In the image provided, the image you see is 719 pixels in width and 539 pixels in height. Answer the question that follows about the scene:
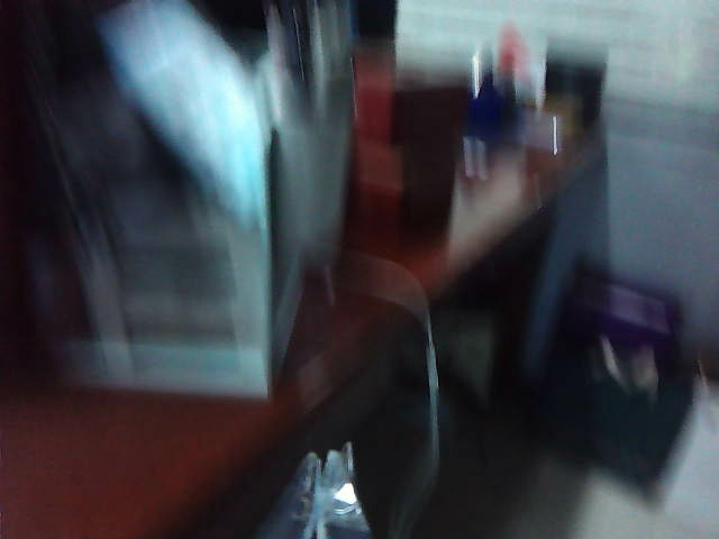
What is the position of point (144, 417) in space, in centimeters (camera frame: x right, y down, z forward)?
(-14.6, 9.8, 33.8)

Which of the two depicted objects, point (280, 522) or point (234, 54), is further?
point (234, 54)

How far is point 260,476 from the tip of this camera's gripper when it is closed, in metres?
0.260

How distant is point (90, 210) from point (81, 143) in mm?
41

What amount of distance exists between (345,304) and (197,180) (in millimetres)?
208

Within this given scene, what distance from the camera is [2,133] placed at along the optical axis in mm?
306

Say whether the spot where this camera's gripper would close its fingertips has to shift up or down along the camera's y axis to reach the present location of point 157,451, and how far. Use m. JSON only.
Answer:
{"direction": "down", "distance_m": 0.076}

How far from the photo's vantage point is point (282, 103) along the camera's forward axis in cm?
30.1

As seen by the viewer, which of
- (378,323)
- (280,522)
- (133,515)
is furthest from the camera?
(378,323)

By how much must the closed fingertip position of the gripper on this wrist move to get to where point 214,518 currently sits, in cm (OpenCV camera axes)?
(-8.0, 10.9, 20.4)

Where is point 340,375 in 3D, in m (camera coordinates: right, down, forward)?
(-0.019, 0.084, 0.396)

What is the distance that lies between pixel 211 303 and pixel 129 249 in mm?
62

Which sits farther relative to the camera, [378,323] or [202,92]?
[378,323]

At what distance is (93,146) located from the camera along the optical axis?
0.303m

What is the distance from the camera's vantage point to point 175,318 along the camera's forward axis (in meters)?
0.354

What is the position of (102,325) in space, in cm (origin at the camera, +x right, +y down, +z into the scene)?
(-18.3, 4.0, 35.7)

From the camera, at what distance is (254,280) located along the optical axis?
0.338 m

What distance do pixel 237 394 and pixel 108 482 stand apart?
0.314ft

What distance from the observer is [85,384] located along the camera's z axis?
0.362 meters

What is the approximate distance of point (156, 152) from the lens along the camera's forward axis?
0.301 m

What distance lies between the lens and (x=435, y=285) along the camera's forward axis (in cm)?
51.7

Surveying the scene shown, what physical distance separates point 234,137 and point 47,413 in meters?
0.219

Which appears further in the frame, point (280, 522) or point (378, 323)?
point (378, 323)

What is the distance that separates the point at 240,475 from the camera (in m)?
0.314

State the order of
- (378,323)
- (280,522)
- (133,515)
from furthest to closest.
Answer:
(378,323) > (133,515) > (280,522)

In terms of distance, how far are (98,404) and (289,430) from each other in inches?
5.10
